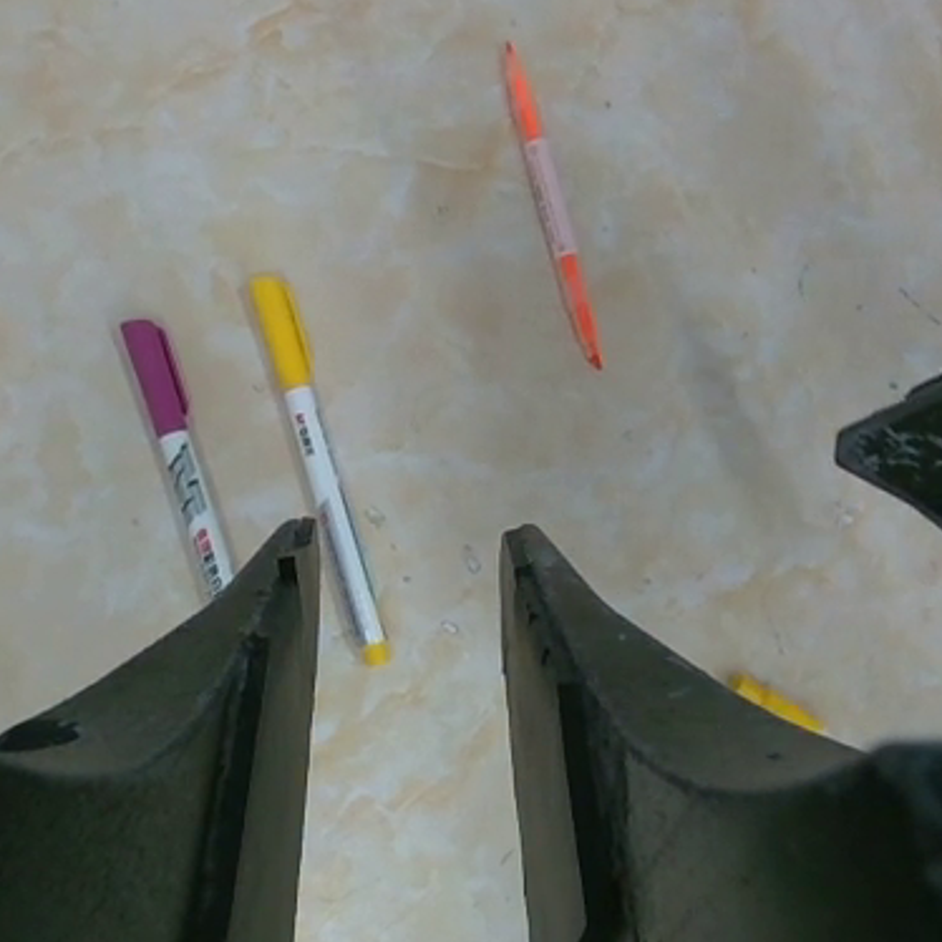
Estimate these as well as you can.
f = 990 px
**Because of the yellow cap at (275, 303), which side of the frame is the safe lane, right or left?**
Right

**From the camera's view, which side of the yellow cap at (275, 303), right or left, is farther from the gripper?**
Left

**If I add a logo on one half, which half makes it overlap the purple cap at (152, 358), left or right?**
Left

